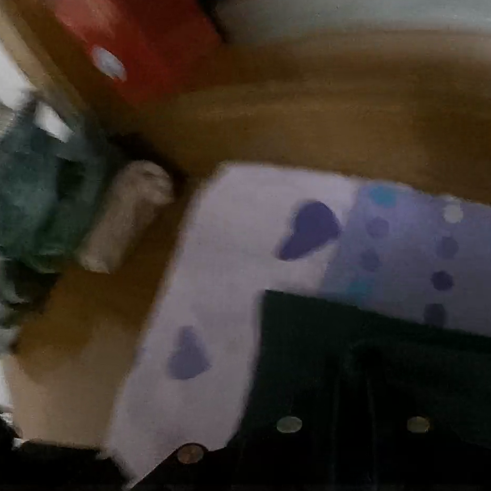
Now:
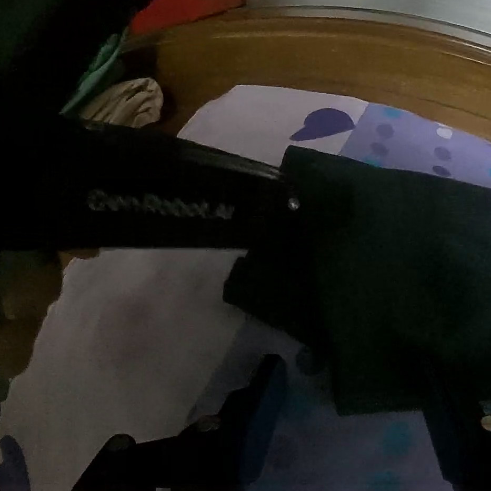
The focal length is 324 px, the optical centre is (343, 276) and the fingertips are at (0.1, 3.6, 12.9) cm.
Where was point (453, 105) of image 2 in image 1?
[464, 172]
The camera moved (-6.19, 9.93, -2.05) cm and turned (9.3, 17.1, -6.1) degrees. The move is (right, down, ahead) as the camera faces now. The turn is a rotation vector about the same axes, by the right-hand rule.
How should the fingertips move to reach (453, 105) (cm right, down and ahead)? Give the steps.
Match in image 1: (464, 172)
Lens distortion: too large to triangulate
Depth by eye ~ 19.9 cm
Right of the camera ~ 7.9 cm
Down from the camera ~ -12.2 cm
Offset = (right, down, depth) - fingertips = (7.9, -12.2, 19.9) - (0.1, 3.6, 12.9) = (7.8, -15.8, 7.0) cm
Would closing now pinch that exact spot? no
